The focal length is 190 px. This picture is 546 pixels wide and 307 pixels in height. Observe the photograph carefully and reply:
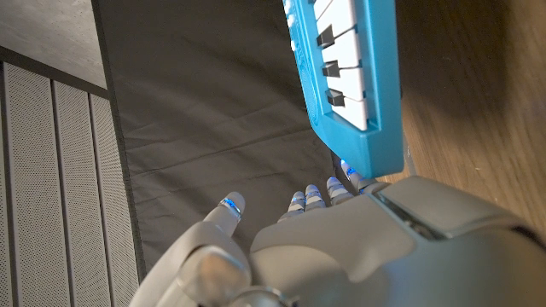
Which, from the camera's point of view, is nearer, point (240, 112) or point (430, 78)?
point (430, 78)

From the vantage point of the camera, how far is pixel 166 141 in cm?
69.9

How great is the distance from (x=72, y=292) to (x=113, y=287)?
218 mm

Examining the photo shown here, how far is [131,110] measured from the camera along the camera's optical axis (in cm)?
73.6

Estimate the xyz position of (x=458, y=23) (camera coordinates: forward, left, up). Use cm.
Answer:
(13.0, -12.7, 8.8)

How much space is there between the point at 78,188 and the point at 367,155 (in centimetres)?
168.1

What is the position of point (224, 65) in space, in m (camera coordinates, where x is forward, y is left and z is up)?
(0.646, 0.168, 0.307)

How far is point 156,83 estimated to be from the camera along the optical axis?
2.329 feet

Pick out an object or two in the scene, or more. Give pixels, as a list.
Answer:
- keyboard (350,77)

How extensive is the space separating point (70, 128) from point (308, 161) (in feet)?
5.150

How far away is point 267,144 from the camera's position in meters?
0.615

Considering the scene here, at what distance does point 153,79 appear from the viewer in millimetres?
713

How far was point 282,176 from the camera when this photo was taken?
60.5 centimetres

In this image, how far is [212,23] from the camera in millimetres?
657

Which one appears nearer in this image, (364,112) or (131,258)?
(364,112)

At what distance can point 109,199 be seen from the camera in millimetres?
1333

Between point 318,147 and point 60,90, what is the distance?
5.514ft
